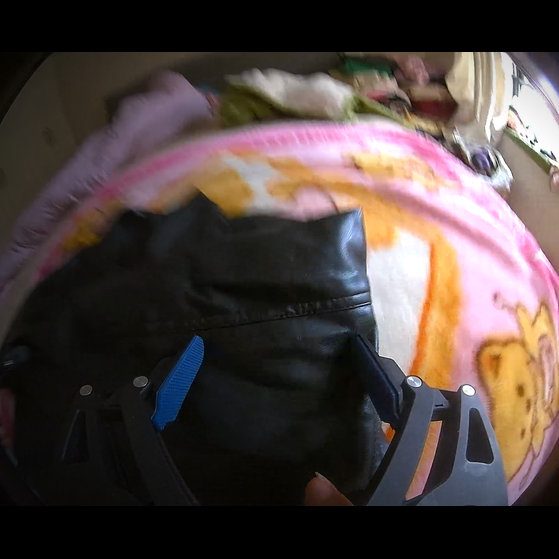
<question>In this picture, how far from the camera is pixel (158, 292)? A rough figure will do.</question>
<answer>It's roughly 14 cm from the lens.</answer>
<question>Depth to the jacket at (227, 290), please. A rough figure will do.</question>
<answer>Its depth is about 13 cm.</answer>
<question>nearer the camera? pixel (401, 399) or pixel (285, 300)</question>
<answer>Should be pixel (401, 399).</answer>
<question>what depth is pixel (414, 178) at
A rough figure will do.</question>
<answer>That's 26 cm.</answer>
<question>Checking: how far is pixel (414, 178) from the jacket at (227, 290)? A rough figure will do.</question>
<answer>That's roughly 32 cm.</answer>
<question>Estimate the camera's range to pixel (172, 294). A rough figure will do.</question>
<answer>Roughly 14 cm.</answer>
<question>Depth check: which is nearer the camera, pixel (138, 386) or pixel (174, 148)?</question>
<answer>Pretty sure it's pixel (138, 386).</answer>
